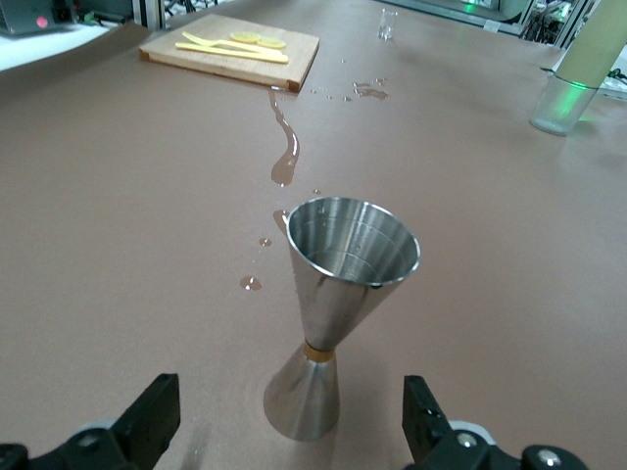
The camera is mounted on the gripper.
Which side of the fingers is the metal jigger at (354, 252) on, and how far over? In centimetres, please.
2.6 centimetres right, roughly.
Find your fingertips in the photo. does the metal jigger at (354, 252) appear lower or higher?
The metal jigger at (354, 252) is higher in the photo.
